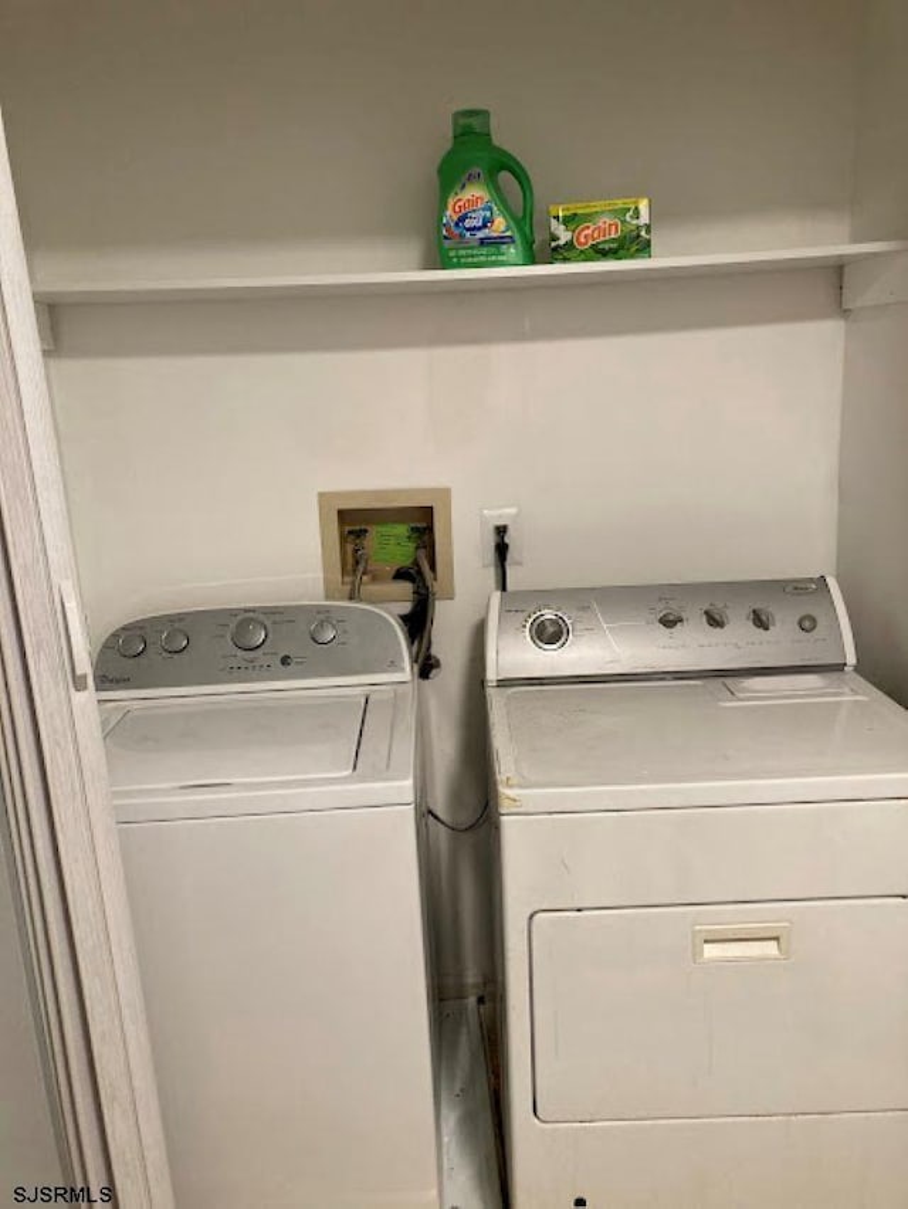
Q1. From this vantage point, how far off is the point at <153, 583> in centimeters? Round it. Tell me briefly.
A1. I'd say 250 centimeters.

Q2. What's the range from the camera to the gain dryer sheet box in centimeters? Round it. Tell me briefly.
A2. About 223 centimeters.

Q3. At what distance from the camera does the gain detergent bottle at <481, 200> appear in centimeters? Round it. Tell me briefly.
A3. Roughly 221 centimeters.

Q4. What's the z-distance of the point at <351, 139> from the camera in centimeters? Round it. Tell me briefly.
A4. Estimated at 234 centimeters.

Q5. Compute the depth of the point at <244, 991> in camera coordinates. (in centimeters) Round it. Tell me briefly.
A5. The point at <244, 991> sits about 191 centimeters away.

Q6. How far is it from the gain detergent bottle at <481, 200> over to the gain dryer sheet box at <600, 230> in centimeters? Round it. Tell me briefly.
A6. The distance is about 21 centimeters.

